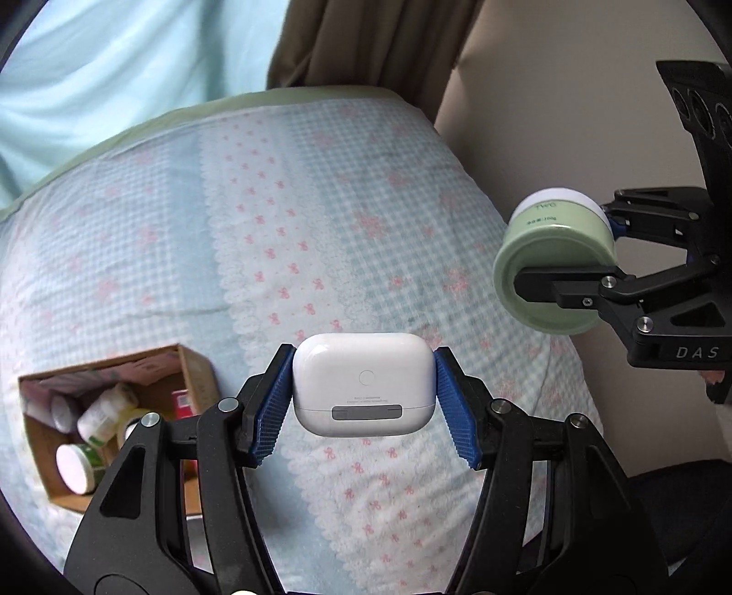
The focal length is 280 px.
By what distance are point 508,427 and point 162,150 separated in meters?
0.63

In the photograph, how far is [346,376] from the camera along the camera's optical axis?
0.331ft

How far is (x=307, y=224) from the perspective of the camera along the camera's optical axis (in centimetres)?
40.7

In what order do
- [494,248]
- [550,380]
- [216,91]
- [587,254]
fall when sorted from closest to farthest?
[587,254], [550,380], [494,248], [216,91]

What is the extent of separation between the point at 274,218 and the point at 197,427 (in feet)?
1.22

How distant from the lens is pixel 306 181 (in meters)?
0.44

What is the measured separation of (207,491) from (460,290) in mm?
416

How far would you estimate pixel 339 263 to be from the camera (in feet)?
1.29

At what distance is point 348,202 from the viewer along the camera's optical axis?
1.433ft

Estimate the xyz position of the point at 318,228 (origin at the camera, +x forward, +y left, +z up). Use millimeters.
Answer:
(408, 71, 77)

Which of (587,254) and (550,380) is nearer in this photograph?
(587,254)

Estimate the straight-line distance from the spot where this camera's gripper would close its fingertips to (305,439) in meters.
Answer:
0.24

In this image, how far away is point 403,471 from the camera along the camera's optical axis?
0.29 meters

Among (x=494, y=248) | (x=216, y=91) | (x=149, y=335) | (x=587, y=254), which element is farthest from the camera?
(x=216, y=91)

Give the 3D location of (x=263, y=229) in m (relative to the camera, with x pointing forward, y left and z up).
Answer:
(0.386, 0.149, 0.073)

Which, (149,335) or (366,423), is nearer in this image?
(366,423)

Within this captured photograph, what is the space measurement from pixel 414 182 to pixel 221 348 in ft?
1.37

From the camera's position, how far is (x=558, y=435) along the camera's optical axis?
6.2 centimetres

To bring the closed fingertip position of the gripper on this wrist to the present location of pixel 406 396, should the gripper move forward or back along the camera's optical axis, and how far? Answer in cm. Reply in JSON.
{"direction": "back", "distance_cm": 3.0}

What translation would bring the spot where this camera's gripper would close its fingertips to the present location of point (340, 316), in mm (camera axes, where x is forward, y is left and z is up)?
(235, 34, -12)

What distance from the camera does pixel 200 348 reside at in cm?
30.6

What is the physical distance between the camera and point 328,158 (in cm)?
47.0

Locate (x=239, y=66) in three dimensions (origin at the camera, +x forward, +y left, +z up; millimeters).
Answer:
(588, 375, 632)

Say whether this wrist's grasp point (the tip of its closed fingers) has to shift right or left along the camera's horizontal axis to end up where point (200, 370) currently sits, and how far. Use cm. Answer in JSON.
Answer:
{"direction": "left", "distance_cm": 17.5}

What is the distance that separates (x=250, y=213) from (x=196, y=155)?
0.628 ft

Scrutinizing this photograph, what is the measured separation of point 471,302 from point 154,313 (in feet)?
1.51
